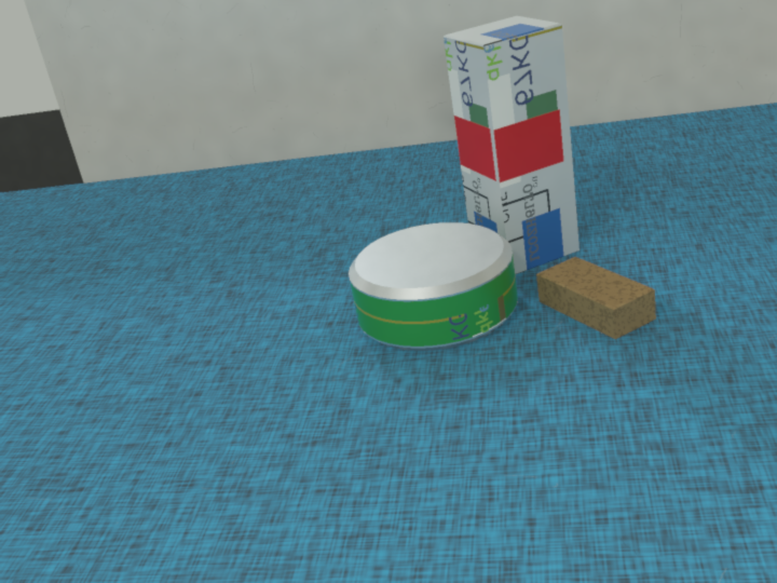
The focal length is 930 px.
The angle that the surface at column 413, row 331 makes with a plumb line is 0 degrees.
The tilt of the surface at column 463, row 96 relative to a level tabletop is 90 degrees.
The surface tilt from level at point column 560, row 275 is 1 degree.
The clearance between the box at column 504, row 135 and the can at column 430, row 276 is 0.9 cm.
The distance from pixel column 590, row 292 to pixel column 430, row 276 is 7.8 cm.
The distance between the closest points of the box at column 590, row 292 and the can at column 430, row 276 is 1.1 cm.
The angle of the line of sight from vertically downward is 64 degrees.
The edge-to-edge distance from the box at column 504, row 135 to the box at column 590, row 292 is 3.3 cm.
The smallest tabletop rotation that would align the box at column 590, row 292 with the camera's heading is 27 degrees.
